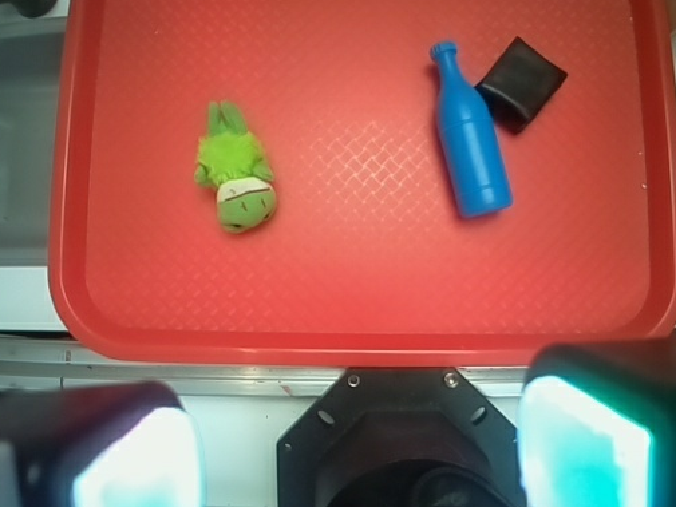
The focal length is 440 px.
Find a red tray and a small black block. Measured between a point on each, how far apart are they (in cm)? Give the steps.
Red tray: at (362, 289), depth: about 28.4 cm
Small black block: at (521, 83), depth: about 26.2 cm
Difference across the image: about 15.8 cm
Depth difference = 28.4 - 26.2 = 2.2 cm
Distance = sqrt(difference across the image^2 + depth difference^2) = sqrt(15.8^2 + 2.2^2) = 16.0 cm
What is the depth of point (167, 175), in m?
0.285
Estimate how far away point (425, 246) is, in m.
0.286
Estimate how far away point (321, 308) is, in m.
0.282
